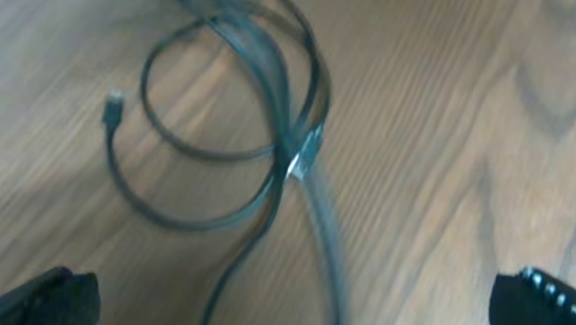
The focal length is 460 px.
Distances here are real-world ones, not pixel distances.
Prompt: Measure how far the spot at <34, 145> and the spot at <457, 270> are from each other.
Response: 0.292 meters.

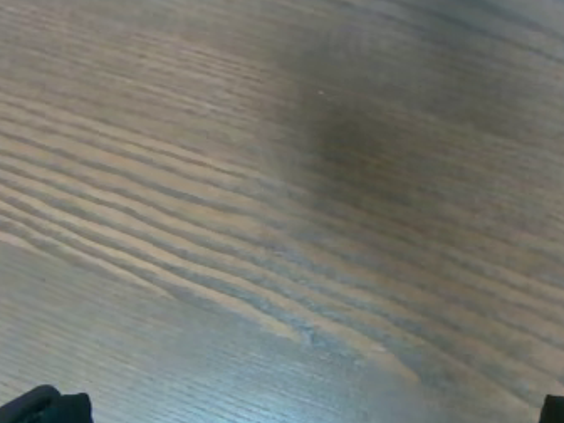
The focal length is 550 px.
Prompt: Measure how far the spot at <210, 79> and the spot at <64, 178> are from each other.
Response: 0.100 meters.

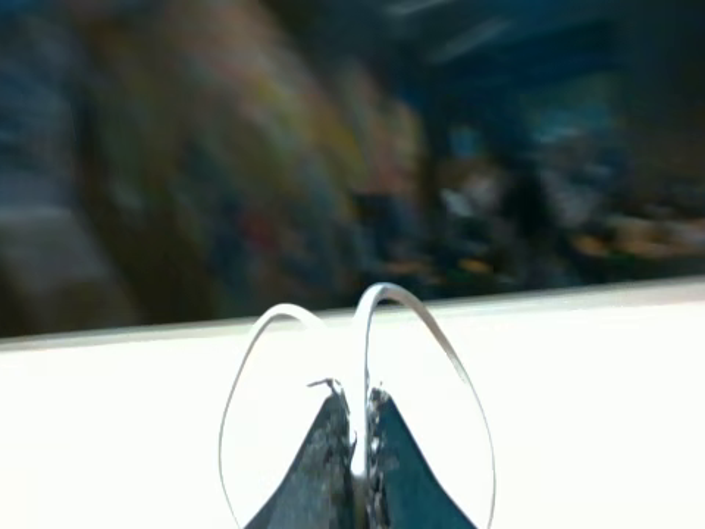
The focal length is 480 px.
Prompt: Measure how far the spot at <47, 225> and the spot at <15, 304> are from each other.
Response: 0.160 meters.

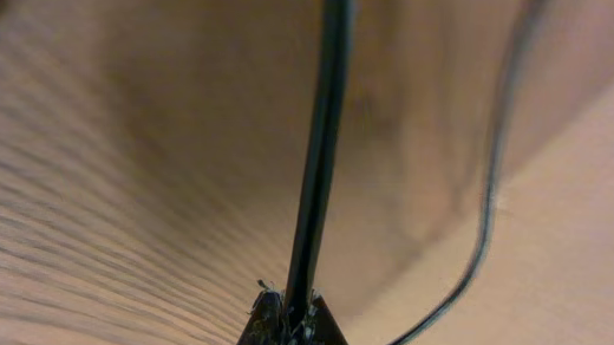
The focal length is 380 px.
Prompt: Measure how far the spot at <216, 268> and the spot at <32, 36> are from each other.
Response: 0.097 meters.

